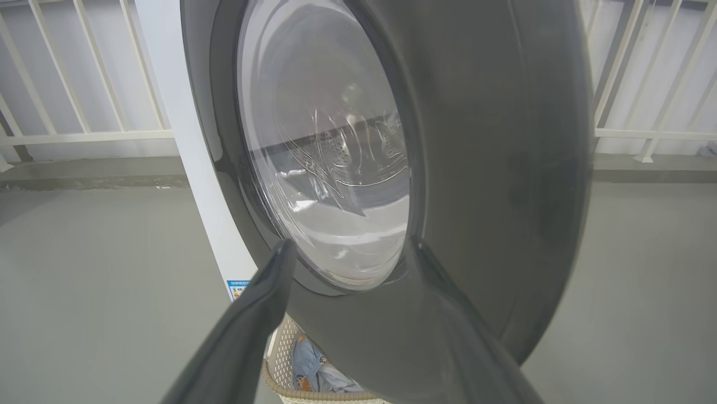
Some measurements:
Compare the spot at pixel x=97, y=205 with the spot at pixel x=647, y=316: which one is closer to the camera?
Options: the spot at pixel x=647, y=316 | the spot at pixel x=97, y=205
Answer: the spot at pixel x=647, y=316
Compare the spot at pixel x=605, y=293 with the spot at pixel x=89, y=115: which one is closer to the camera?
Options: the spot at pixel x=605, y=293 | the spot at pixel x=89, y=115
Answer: the spot at pixel x=605, y=293
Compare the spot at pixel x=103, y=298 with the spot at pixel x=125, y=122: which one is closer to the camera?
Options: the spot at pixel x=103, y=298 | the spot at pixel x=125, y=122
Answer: the spot at pixel x=103, y=298
